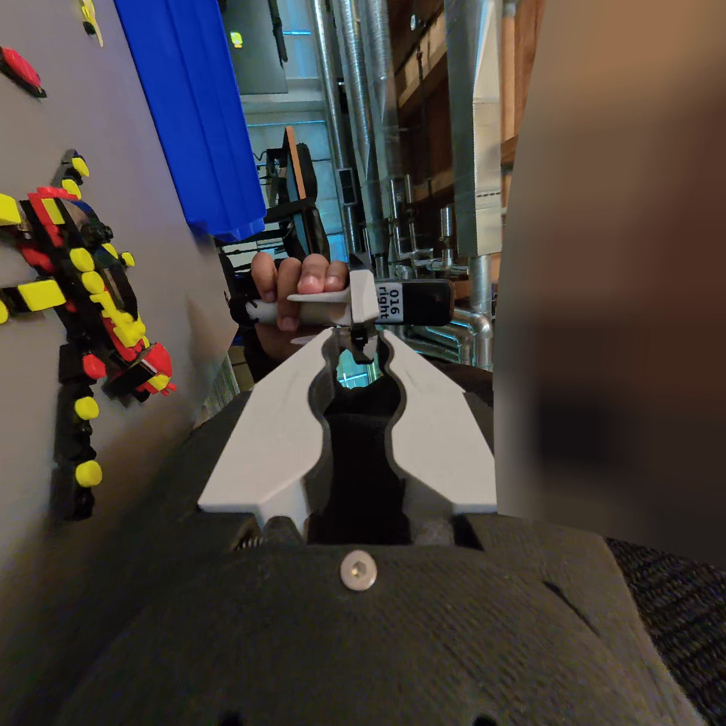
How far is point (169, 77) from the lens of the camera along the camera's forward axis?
34.5 cm

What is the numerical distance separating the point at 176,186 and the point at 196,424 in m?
0.320

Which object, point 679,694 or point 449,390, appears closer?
point 679,694

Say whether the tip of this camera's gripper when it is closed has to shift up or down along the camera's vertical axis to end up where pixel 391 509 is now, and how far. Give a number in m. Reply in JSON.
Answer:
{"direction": "down", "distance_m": 0.105}

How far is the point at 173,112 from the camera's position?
356 millimetres

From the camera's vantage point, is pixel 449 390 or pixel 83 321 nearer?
pixel 449 390

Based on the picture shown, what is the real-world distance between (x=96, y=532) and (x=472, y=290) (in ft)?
10.543

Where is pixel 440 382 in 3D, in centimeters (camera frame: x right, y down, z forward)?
(2.5, 0.6, 9.9)

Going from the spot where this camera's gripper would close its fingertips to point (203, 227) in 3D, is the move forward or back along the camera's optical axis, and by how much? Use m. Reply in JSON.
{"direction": "forward", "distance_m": 0.283}

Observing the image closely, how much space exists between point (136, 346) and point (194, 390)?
13.0cm

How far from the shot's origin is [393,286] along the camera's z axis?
0.302 metres

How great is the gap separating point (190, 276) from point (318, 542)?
0.308 m

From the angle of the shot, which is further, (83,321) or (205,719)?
(83,321)

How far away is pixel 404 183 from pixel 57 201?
5.197 m

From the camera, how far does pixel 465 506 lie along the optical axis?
0.064m

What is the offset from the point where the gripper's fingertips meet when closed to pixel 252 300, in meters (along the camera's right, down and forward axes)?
(-0.094, -0.039, 0.106)

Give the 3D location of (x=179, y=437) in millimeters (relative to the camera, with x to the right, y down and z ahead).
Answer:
(-121, 49, 201)

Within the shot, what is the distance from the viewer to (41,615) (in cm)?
8.2

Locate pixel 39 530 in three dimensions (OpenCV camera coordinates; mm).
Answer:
(-93, 48, 88)

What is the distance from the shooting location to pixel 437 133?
380.8 centimetres

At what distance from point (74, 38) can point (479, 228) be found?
291.7 centimetres

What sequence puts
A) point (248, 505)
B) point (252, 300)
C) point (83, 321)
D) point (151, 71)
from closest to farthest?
1. point (248, 505)
2. point (83, 321)
3. point (252, 300)
4. point (151, 71)

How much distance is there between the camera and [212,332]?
0.385 metres

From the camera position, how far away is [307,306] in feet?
0.819

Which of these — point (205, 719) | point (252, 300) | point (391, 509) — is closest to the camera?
point (205, 719)

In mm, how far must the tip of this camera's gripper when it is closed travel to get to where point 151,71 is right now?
435

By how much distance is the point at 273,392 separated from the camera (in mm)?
95
